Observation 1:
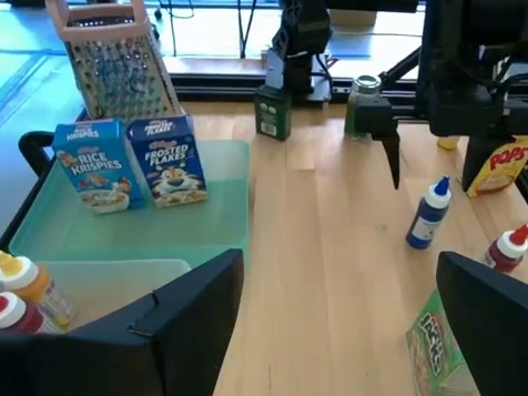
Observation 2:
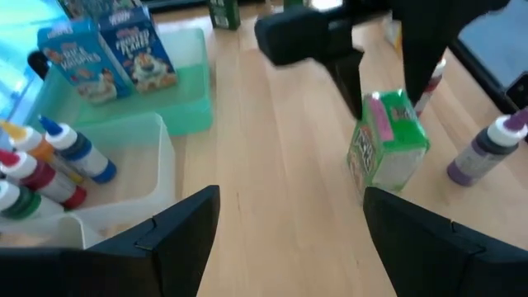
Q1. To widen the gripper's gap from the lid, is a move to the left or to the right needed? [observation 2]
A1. right

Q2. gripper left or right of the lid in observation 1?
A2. right

